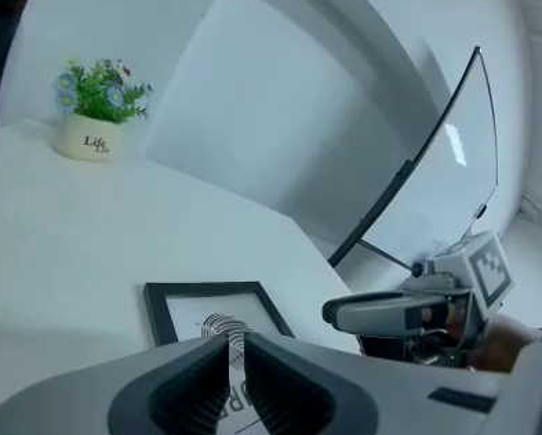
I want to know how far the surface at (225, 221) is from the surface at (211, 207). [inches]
1.9 in
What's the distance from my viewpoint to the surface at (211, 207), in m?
0.419 m
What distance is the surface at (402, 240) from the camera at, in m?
0.869 m
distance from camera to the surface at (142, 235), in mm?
225 mm
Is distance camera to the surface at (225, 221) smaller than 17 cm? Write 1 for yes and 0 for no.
0
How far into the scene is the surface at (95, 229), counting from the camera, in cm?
18.2 cm
